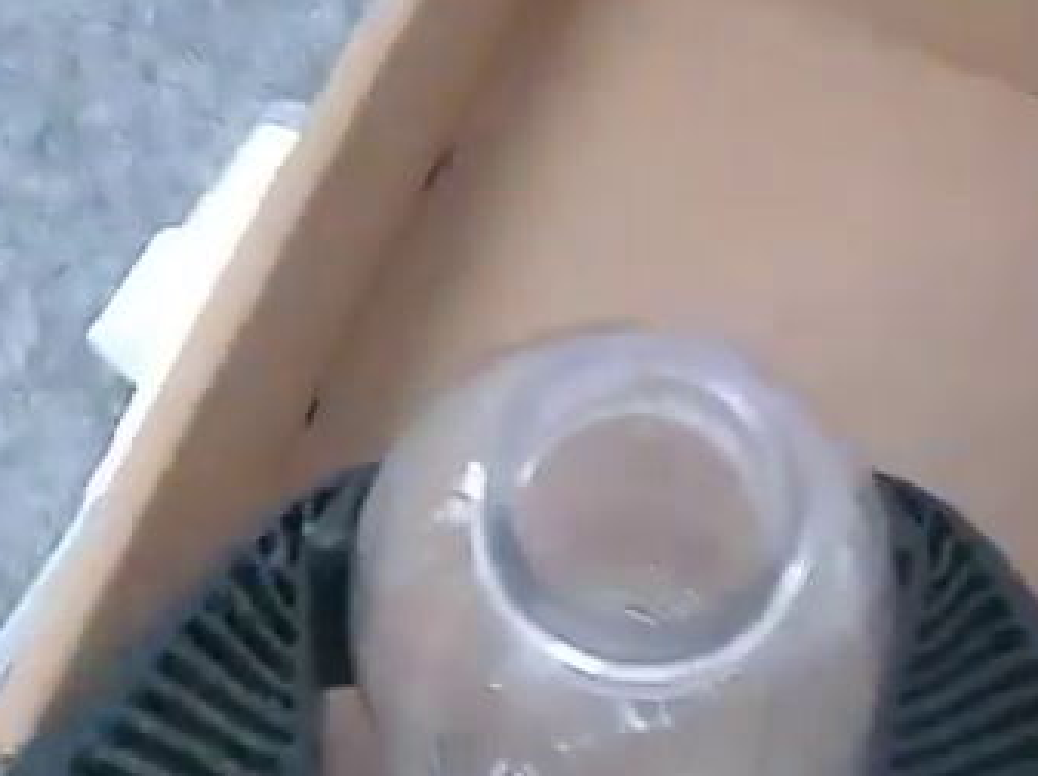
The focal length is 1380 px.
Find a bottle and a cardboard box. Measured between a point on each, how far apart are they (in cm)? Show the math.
Bottle: pixel (620, 595), depth ≈ 10.9 cm
Cardboard box: pixel (759, 44), depth ≈ 22.7 cm
Difference in the image plane ≈ 6.8 cm
Depth difference = 22.7 − 10.9 = 11.8 cm
Total distance = √(difference in the image plane² + depth difference²) = √(6.8² + 11.8²) = 13.6 cm
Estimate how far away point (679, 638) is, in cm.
10.8
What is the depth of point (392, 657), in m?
0.108
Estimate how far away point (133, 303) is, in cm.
18.8
